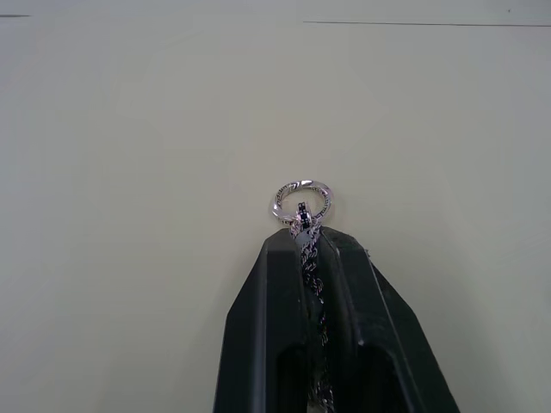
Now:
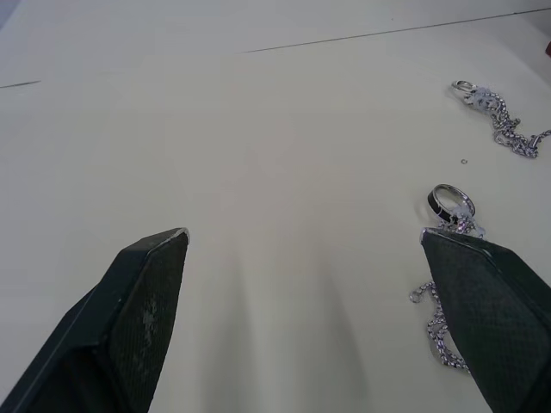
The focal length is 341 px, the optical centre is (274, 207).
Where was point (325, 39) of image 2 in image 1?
[417, 13]
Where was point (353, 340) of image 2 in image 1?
out of view
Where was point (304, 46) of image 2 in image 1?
[386, 18]
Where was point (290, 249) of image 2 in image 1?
hidden
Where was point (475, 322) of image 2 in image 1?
on the gripper
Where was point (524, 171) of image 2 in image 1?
out of view
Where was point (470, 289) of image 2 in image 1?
on the gripper
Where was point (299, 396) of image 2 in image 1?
out of view
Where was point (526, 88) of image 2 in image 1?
out of view
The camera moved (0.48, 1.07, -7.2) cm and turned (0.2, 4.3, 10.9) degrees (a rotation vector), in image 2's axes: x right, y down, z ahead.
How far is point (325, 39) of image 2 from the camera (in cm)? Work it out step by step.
Same point in image 1: (417, 13)
Lens distortion: small
With the camera's turn undone = (417, 13) rotated by (-0.2, -4.3, -10.9) degrees = (350, -1)
Shift in y = -1 - 39 = -40 px
Pixels from centre = -1 - 207 = -208 px
Depth = (focal length * move down - pixels from centre * move ahead) / shift = (341 * 1.07 - (-208) * (-7.2)) / (-40) = (364.87 - 1497.6) / (-40) = -1132.73 / (-40) = 28.3 cm
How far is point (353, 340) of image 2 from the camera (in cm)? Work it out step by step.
Same point in image 1: out of view, so can't triangulate
Depth ≈ 13.5 cm
